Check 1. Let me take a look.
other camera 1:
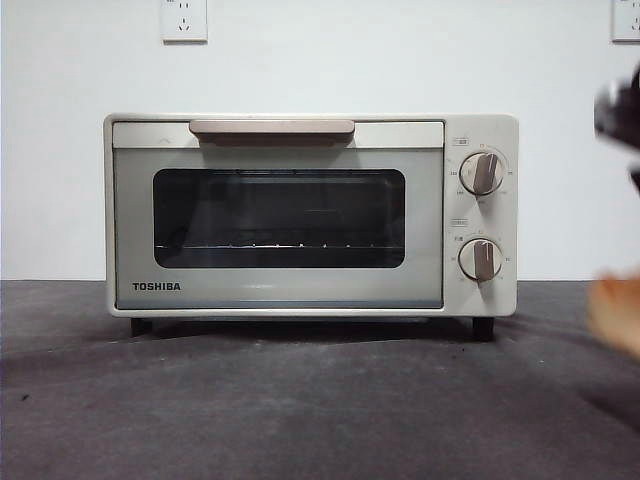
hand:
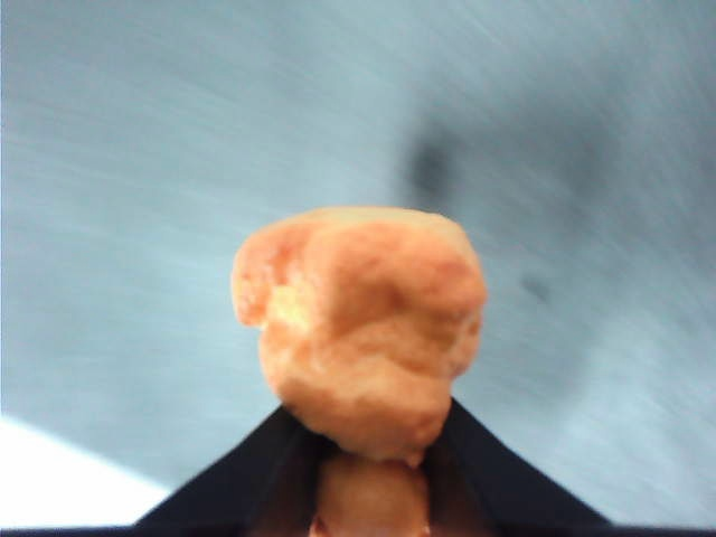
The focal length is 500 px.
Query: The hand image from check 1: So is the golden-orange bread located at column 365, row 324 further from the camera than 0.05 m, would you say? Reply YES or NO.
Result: YES
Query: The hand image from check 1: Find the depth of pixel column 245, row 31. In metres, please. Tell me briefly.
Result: Roughly 0.176 m from the viewpoint.
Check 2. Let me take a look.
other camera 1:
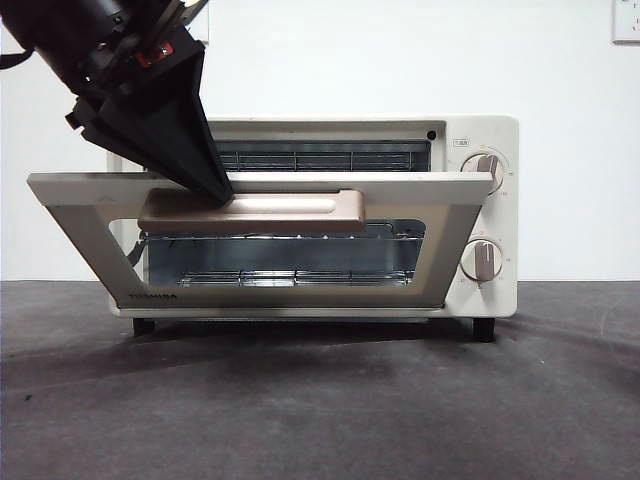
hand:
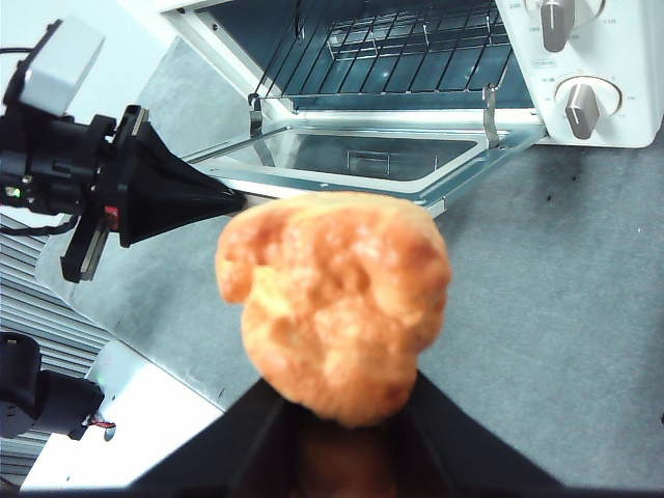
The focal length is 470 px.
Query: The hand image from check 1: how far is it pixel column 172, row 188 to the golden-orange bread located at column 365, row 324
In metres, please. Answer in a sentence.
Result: It's about 0.150 m.
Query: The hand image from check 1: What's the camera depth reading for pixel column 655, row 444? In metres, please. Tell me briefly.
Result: Looks like 0.158 m.
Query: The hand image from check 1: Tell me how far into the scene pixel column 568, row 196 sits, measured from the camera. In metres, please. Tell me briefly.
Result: About 0.152 m from the camera.
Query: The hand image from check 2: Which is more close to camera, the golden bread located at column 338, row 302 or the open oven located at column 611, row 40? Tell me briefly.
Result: Should be the golden bread.
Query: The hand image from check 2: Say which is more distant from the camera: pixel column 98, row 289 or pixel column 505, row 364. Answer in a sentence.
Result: The farther one is pixel column 98, row 289.
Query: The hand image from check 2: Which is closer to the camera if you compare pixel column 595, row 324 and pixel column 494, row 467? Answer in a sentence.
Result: That's pixel column 494, row 467.
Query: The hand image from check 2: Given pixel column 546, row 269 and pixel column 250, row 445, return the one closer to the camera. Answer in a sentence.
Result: Pretty sure it's pixel column 250, row 445.
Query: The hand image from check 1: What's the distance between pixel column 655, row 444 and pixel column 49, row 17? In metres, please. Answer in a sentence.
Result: I'd say 0.272 m.
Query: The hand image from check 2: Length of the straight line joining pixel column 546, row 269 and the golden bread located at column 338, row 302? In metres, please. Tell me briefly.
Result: Close to 0.289 m.
